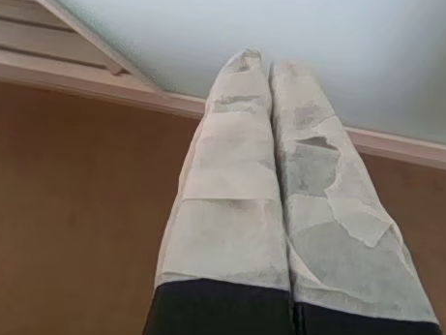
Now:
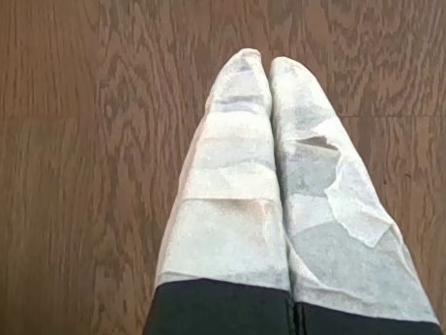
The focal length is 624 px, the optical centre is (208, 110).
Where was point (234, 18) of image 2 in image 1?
[422, 251]
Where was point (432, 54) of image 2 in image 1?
out of view
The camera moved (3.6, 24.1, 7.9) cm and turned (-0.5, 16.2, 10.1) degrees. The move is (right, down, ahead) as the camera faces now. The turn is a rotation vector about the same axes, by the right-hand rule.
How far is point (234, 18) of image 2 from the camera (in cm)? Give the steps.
Match in image 1: (422, 251)
Lens distortion: small
Corrected for the turn = (422, 251) rotated by (0.5, -16.2, -10.1) degrees = (258, 215)
Disparity in y = 215 - 18 = 197 px
Pixels from centre = 215 - 110 = 105 px
Depth = (focal length × move down - pixels from centre × move ahead) / disparity = (624 × 24.1 - 105 × 7.9) / 197 = (15038.4 - 829.5) / 197 = 14208.9 / 197 = 72.1 cm
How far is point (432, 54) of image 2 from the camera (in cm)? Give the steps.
Match in image 1: out of view, so can't triangulate
Depth ≈ 71.5 cm
